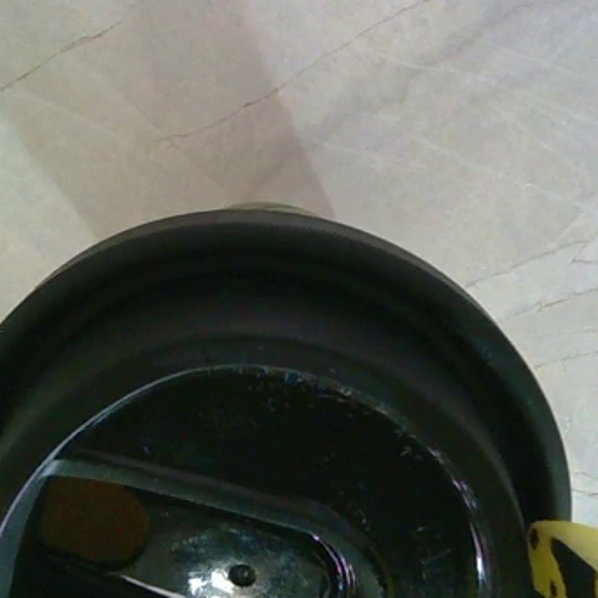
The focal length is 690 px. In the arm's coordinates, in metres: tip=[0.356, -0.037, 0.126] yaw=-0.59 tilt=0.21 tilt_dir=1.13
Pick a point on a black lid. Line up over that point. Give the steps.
Black lid: pixel (252, 474)
Where the gripper would land: (245, 560)
Offset right in the picture ≈ 0.001 m
Offset up in the picture ≈ 0.015 m
Picture right, in the arm's axes = (cos(yaw), sin(yaw)) = (cos(-0.59), sin(-0.59)) = (0.831, -0.556)
Picture up, in the arm's axes = (-sin(yaw), cos(yaw)) = (0.556, 0.831)
Move = offset right * picture right + offset up * picture up = 0.001 * (0.831, -0.556) + 0.015 * (0.556, 0.831) = (0.009, 0.012) m
Goal = tip + move = (0.356, -0.037) + (0.009, 0.012) = (0.365, -0.025) m
Distance to move = sqrt(0.009^2 + 0.012^2) = 0.015 m
Lined up already (within 0.02 m)? 0.015 < 0.02, so yes
